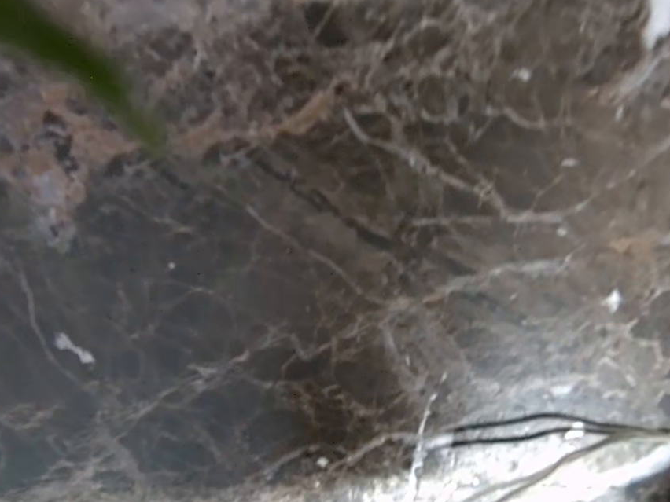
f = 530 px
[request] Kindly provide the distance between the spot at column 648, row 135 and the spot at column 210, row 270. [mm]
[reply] 101 millimetres
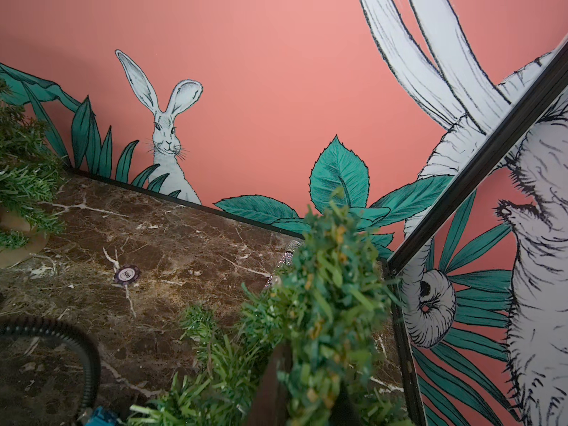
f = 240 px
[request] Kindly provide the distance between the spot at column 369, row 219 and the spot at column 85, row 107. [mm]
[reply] 717 millimetres
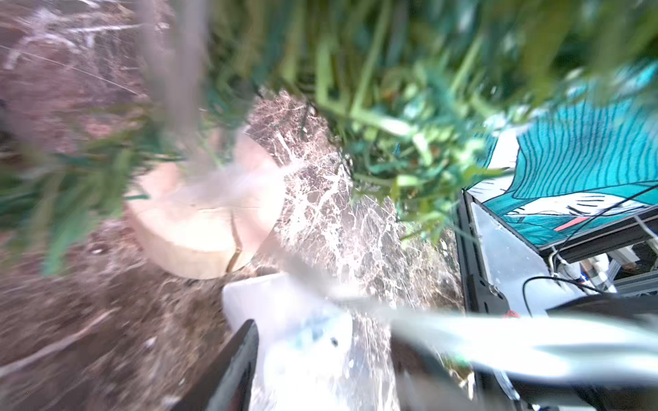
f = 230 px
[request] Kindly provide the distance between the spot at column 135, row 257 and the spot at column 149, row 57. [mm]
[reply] 207 millimetres
